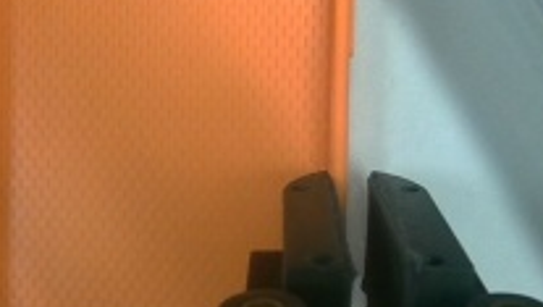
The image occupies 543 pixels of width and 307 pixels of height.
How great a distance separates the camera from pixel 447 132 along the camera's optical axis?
0.112 meters

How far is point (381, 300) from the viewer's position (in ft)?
0.274

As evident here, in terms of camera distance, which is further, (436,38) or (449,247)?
(436,38)

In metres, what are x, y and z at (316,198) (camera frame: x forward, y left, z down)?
(0.089, -0.007, 0.007)

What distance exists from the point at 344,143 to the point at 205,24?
0.109 ft

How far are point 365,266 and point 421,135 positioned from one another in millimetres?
31

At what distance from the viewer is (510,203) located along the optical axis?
0.360ft

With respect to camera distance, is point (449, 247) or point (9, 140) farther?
point (9, 140)

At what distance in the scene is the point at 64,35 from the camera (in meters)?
0.102

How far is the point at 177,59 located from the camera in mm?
101

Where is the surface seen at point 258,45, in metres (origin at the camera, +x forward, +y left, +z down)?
(0.101, 0.002, -0.019)

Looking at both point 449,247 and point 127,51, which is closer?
point 449,247

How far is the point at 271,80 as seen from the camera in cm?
10.0

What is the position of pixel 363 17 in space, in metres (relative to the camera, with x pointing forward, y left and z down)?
(0.115, -0.018, -0.027)

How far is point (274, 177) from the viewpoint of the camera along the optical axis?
0.099 meters

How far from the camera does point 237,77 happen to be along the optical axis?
0.100 metres

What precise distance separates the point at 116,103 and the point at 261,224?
3.3 centimetres

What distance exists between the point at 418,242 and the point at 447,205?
0.125 feet

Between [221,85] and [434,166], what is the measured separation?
4.5cm

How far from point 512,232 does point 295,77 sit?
53mm

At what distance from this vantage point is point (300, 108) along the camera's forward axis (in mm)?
99
